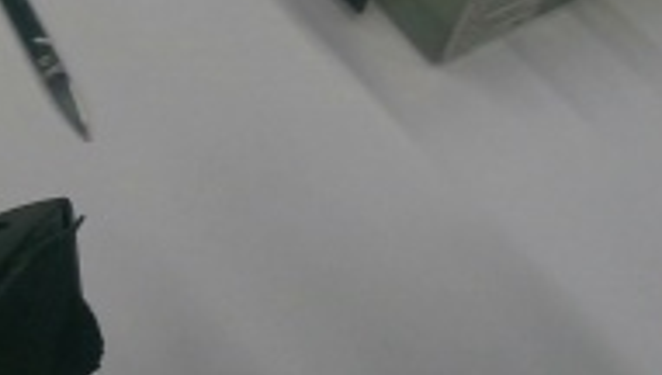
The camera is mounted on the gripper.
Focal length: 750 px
Q1. quick check: pixel (x=348, y=286) or pixel (x=587, y=39) closer to cam?
A1. pixel (x=348, y=286)

Q2. i need the depth for pixel (x=469, y=19)
A2. approx. 19.4 centimeters

Q3. Not the pixel distance, the real one: how far is pixel (x=469, y=19) from pixel (x=178, y=81)?
A3. approx. 7.6 centimeters

Q4. In terms of depth, which comes first from the camera: pixel (x=469, y=46) or pixel (x=372, y=373)?
A4. pixel (x=372, y=373)

Q5. In this picture, how far from the camera is pixel (x=178, y=81)?
A5. approx. 19.2 centimeters

Q6. How far off is pixel (x=195, y=154) from whoever took this picture?
A6. approx. 18.2 centimeters

